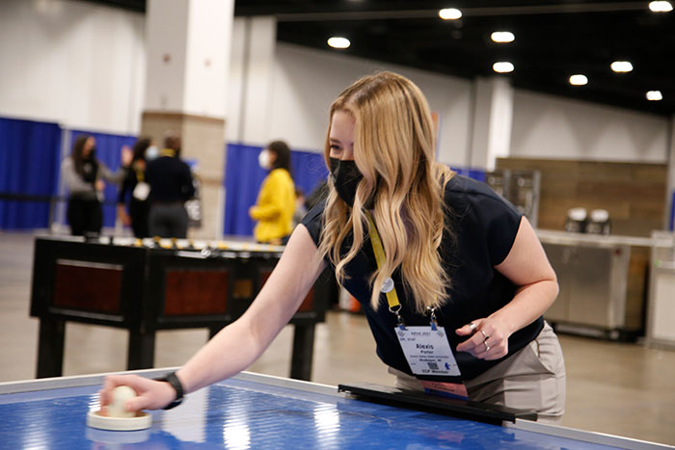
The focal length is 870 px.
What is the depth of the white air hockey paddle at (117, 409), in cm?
145.2
